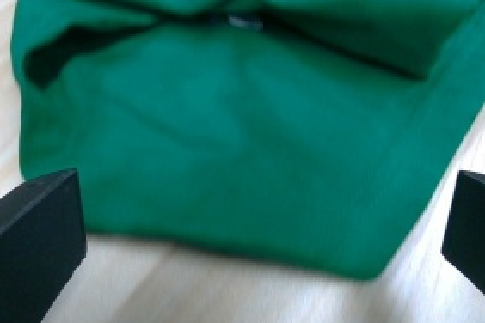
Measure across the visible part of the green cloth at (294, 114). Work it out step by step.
Actual size ≈ 16.6 cm
Edge pixels: (23, 114), (475, 114)
Size in the image = 475 − 23 = 452 px
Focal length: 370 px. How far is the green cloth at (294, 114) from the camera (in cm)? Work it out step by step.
Depth = focal length × actual size / size in the image = 370 × 16.6 / 452 = 13.6 cm
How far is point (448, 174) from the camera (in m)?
0.133
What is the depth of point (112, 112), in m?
0.122
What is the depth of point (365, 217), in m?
0.121
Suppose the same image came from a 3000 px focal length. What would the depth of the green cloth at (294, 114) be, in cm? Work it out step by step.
Depth = focal length × actual size / size in the image = 3000 × 16.6 / 452 = 110.2 cm
